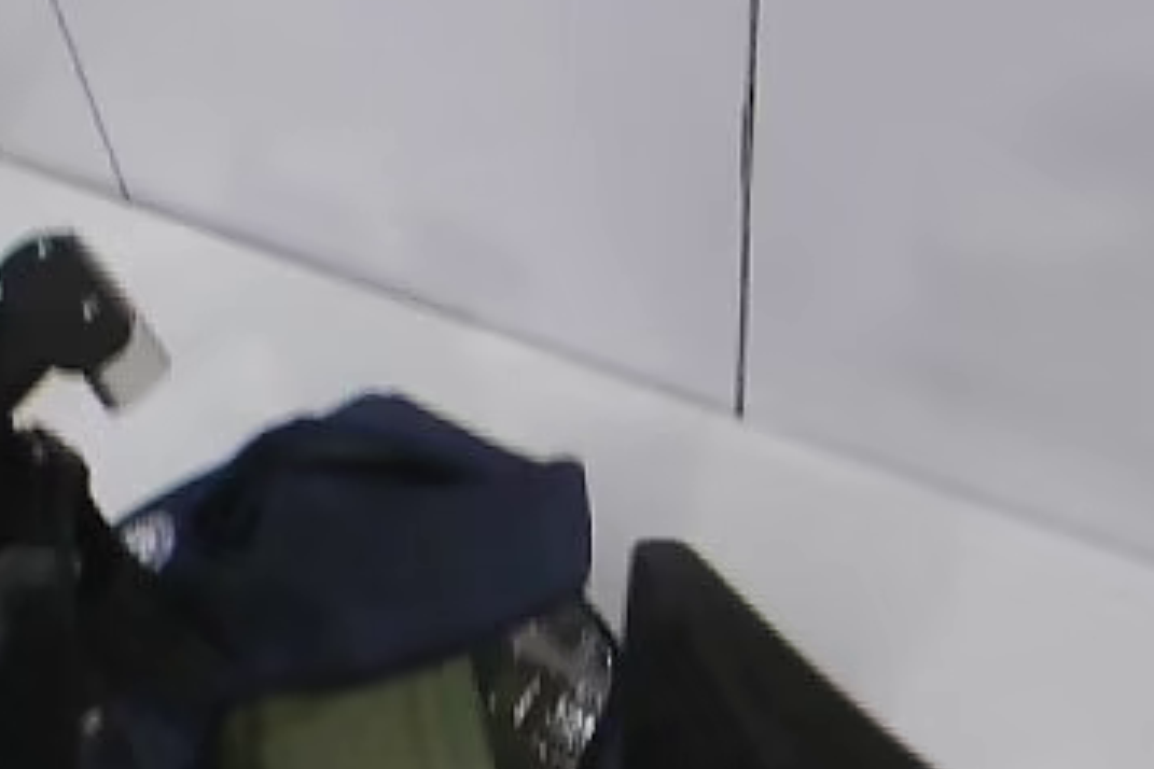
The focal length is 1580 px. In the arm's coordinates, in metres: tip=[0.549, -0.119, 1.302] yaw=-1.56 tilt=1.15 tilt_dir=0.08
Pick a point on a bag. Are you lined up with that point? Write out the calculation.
Bag: pixel (373, 544)
Spot straight below the gripper: below the image
Gap right in the image ~ -0.027 m
Gap up in the image ~ 0.213 m
Image right, in the arm's axes = (cos(yaw), sin(yaw)) = (cos(-1.56), sin(-1.56)) = (0.011, -1.000)
Image up, in the arm's axes = (-sin(yaw), cos(yaw)) = (1.000, 0.011)
Move = gap right * image right + gap up * image up = -0.027 * (0.011, -1.000) + 0.213 * (1.000, 0.011) = (0.213, 0.029) m
Target = tip + move = (0.549, -0.119) + (0.213, 0.029) = (0.762, -0.090) m
Length of the move = sqrt(0.213**2 + 0.029**2) = 0.215 m
Lined up (within 0.02 m)? 0.215 >= 0.02, so no
